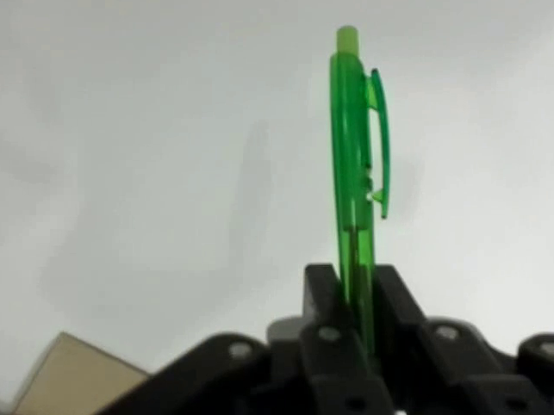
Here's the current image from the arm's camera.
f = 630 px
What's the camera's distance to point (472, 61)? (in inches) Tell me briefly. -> Point (472, 61) lies at roughly 10.6 inches from the camera.
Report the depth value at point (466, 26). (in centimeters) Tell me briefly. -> Point (466, 26) appears at a camera distance of 26.4 centimeters.
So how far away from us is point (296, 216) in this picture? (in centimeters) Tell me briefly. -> In camera coordinates, point (296, 216) has a depth of 29.5 centimeters.
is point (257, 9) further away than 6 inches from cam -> yes
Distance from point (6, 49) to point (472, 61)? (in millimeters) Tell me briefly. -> The estimated distance from point (6, 49) to point (472, 61) is 192 millimeters.
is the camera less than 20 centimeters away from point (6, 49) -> no
